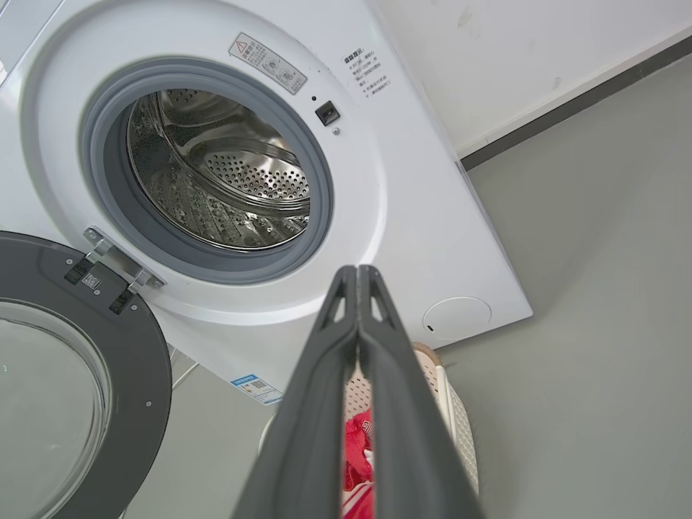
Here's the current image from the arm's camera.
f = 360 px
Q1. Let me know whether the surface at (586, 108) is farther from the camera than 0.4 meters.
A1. yes

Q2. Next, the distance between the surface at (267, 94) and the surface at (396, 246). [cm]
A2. 25.8 centimeters

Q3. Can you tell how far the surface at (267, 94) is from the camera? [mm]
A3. 411 millimeters

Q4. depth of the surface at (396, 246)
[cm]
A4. 51.2 centimeters

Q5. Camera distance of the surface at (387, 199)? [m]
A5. 0.463 meters

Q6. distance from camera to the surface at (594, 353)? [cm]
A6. 53.2 centimeters

